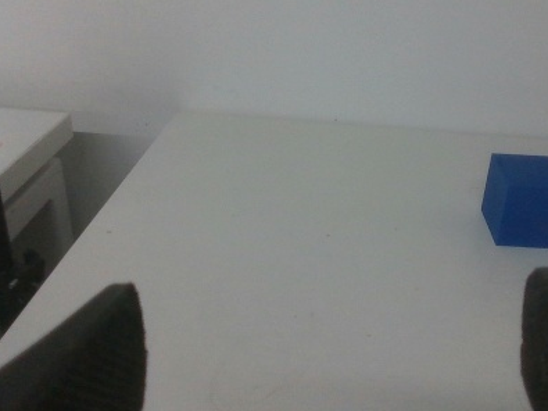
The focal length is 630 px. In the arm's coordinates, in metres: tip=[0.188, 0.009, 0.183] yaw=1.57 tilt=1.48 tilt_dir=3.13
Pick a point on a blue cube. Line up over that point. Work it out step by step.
Blue cube: pixel (533, 189)
Where the gripper would land: below the image
Error right in the image ≈ 0.154 m
Error up in the image ≈ 0.291 m
Image right, in the arm's axes = (cos(yaw), sin(yaw)) = (cos(1.57), sin(1.57)) = (0.001, 1.000)
Image up, in the arm's axes = (-sin(yaw), cos(yaw)) = (-1.000, 0.001)
Move = error right × image right + error up × image up = 0.154 × (0.001, 1.000) + 0.291 × (-1.000, 0.001) = (-0.291, 0.154) m
Target = tip + move = (0.188, 0.009) + (-0.291, 0.154) = (-0.103, 0.163) m
Distance to move = √((-0.291)² + 0.154²) = 0.329 m
Lined up already (within 0.02 m)? 0.329 ≥ 0.02, so no
